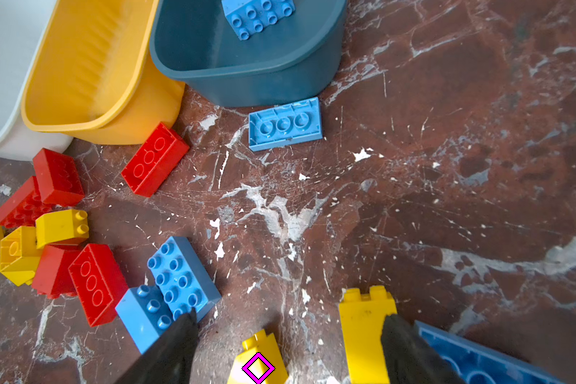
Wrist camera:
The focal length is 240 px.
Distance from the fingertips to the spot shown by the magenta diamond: 8.1 cm.
